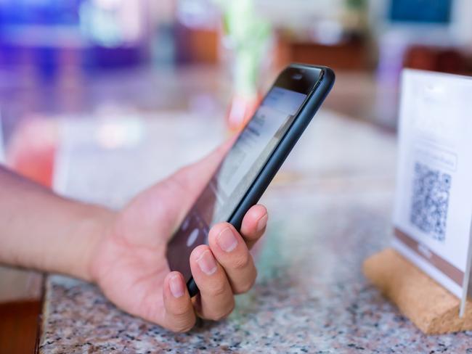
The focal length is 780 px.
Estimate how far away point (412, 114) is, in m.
0.43
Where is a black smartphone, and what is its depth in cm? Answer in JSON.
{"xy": [252, 159], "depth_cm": 40.7}
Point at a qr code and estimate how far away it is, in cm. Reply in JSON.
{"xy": [430, 200], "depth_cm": 42.0}
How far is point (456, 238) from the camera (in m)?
0.40
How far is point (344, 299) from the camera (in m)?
0.45
